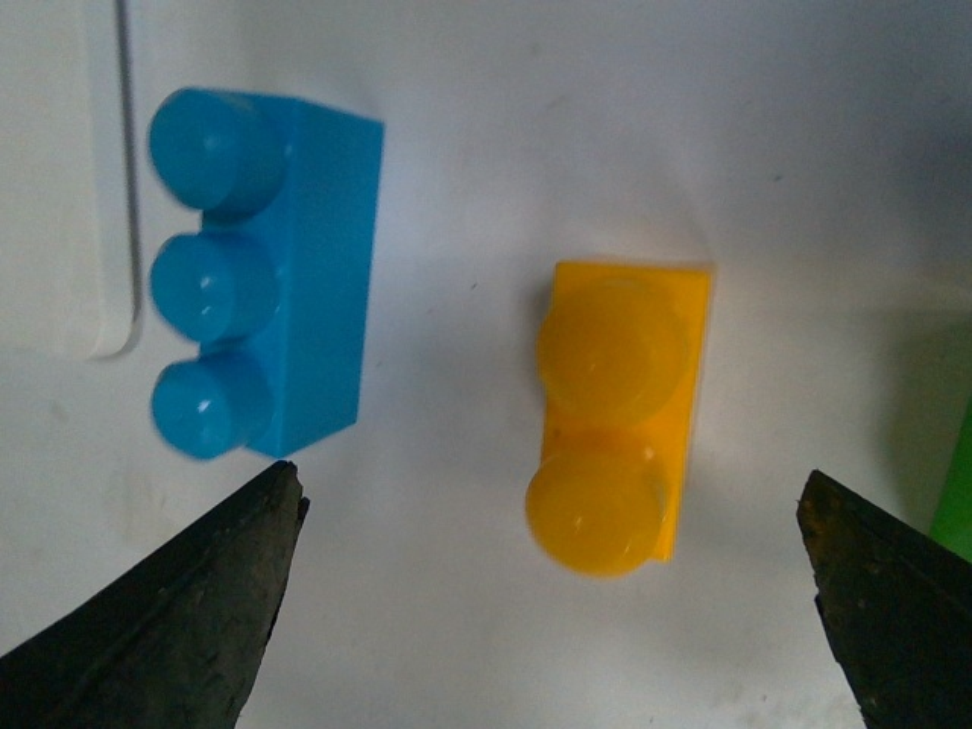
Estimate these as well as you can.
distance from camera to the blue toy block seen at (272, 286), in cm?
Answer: about 15 cm
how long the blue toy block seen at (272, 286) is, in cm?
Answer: about 9 cm
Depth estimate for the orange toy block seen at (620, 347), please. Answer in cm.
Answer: about 11 cm
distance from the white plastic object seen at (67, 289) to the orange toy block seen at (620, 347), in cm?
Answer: about 21 cm
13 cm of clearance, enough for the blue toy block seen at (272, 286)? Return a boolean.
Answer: true
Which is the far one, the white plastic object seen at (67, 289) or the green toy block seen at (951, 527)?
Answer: the white plastic object
